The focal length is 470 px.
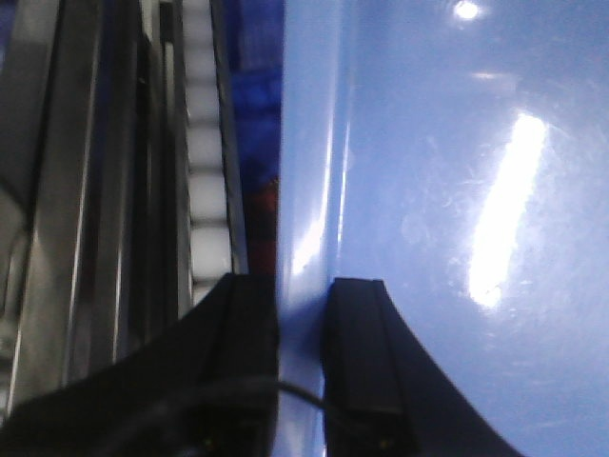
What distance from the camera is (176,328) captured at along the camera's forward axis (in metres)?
0.083

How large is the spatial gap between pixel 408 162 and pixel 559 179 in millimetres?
53

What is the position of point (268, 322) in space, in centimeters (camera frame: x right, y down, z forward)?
(-0.5, 2.2, 9.1)

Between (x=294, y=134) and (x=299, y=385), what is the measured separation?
57 millimetres

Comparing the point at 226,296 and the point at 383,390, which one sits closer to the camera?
the point at 383,390

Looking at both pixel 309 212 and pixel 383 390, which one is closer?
pixel 383 390

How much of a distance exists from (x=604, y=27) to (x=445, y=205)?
0.077 meters

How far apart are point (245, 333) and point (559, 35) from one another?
0.474 ft

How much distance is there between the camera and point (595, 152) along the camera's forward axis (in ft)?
0.532

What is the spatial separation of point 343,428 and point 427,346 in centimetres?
11.2

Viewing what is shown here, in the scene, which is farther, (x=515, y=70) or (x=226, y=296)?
(x=515, y=70)

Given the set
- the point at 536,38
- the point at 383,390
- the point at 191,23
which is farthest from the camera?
the point at 191,23

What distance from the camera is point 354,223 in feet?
0.541

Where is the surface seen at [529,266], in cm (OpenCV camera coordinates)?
(8.3, 2.0, 16.5)

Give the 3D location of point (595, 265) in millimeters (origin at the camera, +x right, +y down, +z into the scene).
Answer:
(105, 20, 164)

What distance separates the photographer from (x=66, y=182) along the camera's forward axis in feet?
0.926

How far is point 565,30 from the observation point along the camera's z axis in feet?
0.512

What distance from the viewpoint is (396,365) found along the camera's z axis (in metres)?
0.078

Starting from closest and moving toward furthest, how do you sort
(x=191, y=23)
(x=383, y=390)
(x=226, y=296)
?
1. (x=383, y=390)
2. (x=226, y=296)
3. (x=191, y=23)

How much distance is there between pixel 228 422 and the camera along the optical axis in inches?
2.77

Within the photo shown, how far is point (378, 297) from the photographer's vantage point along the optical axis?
10.0 cm

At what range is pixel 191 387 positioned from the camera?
0.066 meters

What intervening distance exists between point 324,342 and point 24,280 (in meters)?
0.215
